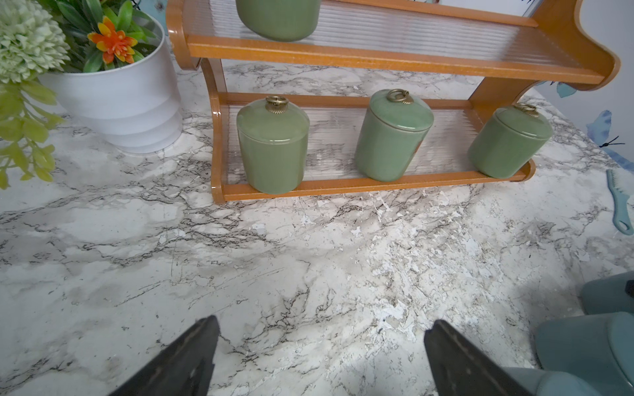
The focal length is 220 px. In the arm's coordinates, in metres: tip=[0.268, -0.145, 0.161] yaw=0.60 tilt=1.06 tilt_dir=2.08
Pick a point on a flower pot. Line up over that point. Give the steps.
Flower pot: at (124, 102)
Where the gripper would land: (295, 346)
Gap right in the picture: about -0.194 m
Gap up in the picture: about 0.195 m
Picture right, in the arm's axes = (cos(yaw), sin(yaw)) = (cos(0.60), sin(0.60)) = (0.825, 0.565)
Picture up, in the arm's axes = (-sin(yaw), cos(yaw)) = (-0.565, 0.825)
Move = gap right * picture right + gap up * picture up = -0.194 * (0.825, 0.565) + 0.195 * (-0.565, 0.825) = (-0.270, 0.051) m
Goal = tip + move = (0.268, -0.145) + (-0.270, 0.051) = (-0.002, -0.094) m
Length of the move = sqrt((-0.270)^2 + 0.051^2) = 0.275 m
Lined up already (within 0.02 m)? 0.275 >= 0.02, so no
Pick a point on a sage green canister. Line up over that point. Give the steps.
Sage green canister: at (516, 132)
Where the gripper would land: (295, 346)
Gap right in the picture: about 0.265 m
Gap up in the picture: about 0.220 m
Picture right, in the arm's axes = (cos(yaw), sin(yaw)) = (cos(0.60), sin(0.60)) = (0.825, 0.565)
Picture up, in the arm's axes = (-sin(yaw), cos(yaw)) = (-0.565, 0.825)
Move = gap right * picture right + gap up * picture up = 0.265 * (0.825, 0.565) + 0.220 * (-0.565, 0.825) = (0.094, 0.331) m
Goal = tip + move = (0.268, -0.145) + (0.094, 0.331) = (0.362, 0.186) m
Length of the move = sqrt(0.094^2 + 0.331^2) = 0.344 m
Lined up already (within 0.02 m)? 0.344 >= 0.02, so no
